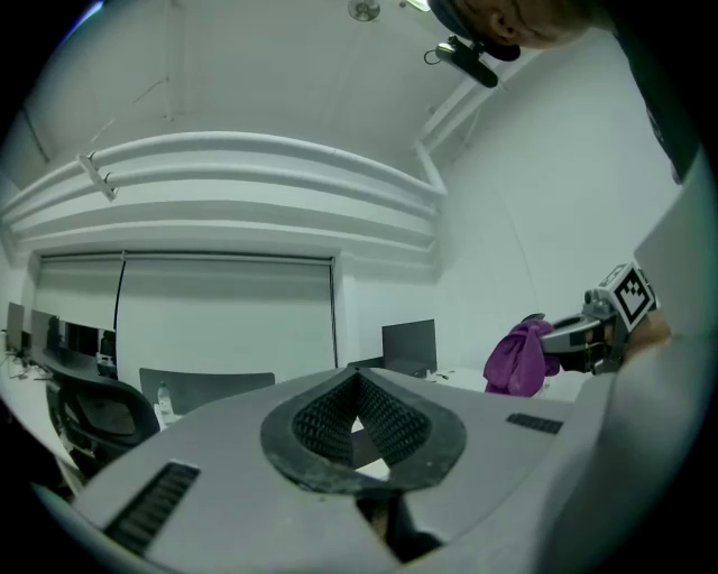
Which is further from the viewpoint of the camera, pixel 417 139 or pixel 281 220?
pixel 417 139

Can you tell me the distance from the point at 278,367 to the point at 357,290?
777 millimetres

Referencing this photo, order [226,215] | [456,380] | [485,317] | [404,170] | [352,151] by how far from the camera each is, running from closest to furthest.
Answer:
[226,215], [456,380], [485,317], [352,151], [404,170]

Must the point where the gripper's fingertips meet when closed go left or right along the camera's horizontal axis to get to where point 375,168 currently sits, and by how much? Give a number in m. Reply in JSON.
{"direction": "right", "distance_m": 0.085}

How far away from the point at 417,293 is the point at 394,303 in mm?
309

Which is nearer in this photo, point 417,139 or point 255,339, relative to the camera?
point 255,339

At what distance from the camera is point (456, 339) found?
57.15 inches

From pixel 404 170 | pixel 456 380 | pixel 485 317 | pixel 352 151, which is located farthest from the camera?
pixel 404 170

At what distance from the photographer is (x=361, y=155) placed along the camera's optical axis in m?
1.584

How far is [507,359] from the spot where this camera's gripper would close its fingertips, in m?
0.236

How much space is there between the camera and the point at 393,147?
1.738 meters

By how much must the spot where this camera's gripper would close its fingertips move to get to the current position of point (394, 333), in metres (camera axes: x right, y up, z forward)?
(0.206, -0.234, 0.864)

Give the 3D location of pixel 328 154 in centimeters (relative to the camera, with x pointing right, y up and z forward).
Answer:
(-14.9, 64.8, 70.4)

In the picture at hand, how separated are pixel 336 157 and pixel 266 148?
34.1 cm

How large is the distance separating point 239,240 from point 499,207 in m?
2.028

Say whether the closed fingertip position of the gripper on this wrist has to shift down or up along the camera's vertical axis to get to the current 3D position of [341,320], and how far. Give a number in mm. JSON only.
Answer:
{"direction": "down", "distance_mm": 193}

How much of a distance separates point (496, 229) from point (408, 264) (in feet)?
2.782

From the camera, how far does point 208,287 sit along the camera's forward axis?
950 millimetres

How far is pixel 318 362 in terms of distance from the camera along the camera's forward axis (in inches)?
45.72

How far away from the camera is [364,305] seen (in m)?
1.223

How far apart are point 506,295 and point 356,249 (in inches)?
50.17

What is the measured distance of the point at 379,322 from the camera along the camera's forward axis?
1247 millimetres

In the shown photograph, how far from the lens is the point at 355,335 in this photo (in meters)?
1.114

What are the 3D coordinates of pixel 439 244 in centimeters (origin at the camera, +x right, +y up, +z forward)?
(86.0, 43.1, 167.4)

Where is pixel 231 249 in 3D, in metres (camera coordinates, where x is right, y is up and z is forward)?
(-0.895, 0.255, 1.021)

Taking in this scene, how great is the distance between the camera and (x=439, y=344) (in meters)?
1.479

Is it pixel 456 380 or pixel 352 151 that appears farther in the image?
pixel 352 151
